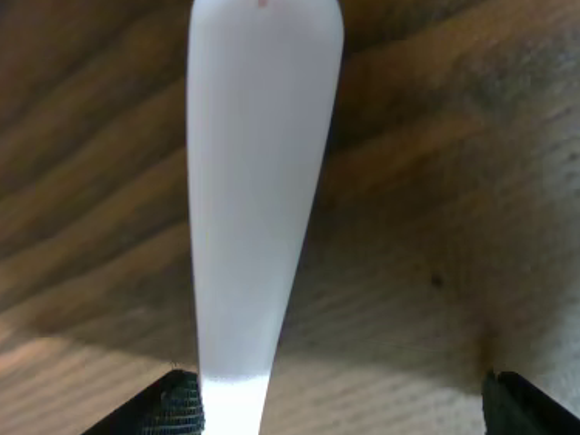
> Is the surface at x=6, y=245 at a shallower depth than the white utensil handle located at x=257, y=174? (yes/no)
No.
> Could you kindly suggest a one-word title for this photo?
Handle
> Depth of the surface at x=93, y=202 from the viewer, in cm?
9.6 cm.
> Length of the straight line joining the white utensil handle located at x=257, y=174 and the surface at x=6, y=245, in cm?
5.6 cm.
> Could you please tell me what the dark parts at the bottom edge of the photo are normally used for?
Gripping and holding objects
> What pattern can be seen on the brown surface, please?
Streaky wood grain
